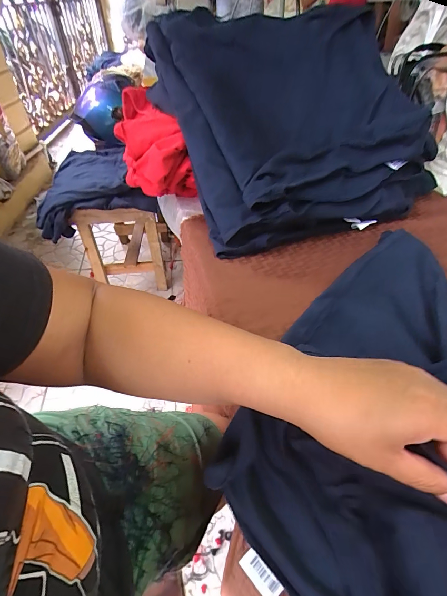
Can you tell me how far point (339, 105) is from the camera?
53.7cm

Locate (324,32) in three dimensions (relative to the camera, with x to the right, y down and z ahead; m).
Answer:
(0.172, -0.451, 0.548)

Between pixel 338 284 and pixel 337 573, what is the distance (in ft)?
0.97

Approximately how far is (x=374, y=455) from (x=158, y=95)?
27.36 inches

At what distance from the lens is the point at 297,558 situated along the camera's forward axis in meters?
0.22

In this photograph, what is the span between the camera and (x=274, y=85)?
1.596 ft

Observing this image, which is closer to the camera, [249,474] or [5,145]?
[249,474]

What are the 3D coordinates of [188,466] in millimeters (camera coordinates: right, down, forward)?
(-47, 224, 417)

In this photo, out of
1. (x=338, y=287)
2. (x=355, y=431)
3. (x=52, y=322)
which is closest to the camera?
(x=355, y=431)

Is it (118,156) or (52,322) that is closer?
(52,322)

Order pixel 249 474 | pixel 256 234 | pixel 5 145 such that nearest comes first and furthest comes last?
1. pixel 249 474
2. pixel 256 234
3. pixel 5 145

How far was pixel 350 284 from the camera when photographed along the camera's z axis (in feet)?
1.34

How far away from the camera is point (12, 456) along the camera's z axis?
175mm

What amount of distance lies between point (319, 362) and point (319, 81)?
50.1cm

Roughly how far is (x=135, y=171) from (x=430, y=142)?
47.6cm

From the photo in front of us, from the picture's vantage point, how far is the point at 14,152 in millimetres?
1844

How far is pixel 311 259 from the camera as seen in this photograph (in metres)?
0.47

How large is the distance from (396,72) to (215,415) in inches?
29.86

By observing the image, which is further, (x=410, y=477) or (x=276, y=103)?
(x=276, y=103)

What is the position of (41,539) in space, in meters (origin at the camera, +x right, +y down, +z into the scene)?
(-0.116, 0.154, 0.200)

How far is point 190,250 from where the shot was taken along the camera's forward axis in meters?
0.50

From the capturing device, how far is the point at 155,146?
21.01 inches

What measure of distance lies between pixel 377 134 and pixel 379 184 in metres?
0.08
